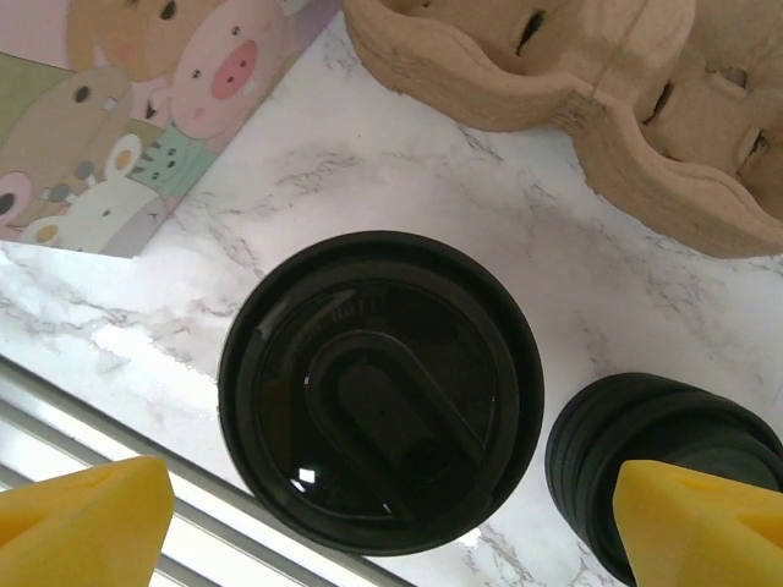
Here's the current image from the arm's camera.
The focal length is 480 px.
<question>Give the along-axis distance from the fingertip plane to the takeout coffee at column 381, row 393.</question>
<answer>Something like 2.7 cm.</answer>
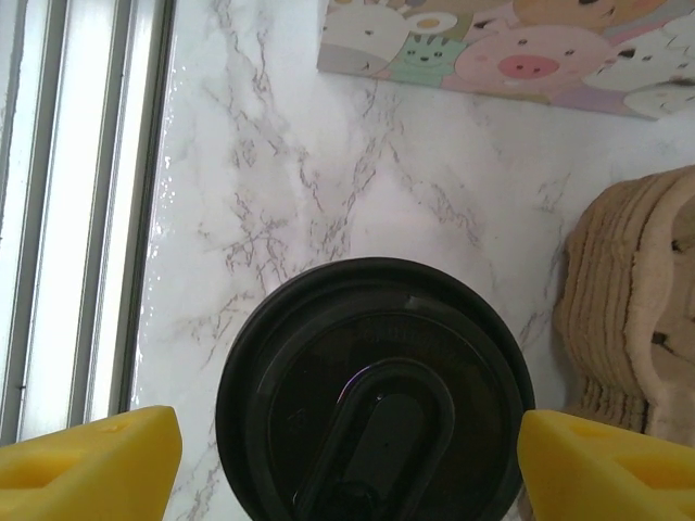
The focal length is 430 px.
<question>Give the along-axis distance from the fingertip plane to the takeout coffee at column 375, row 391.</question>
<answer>Something like 1.2 cm.</answer>
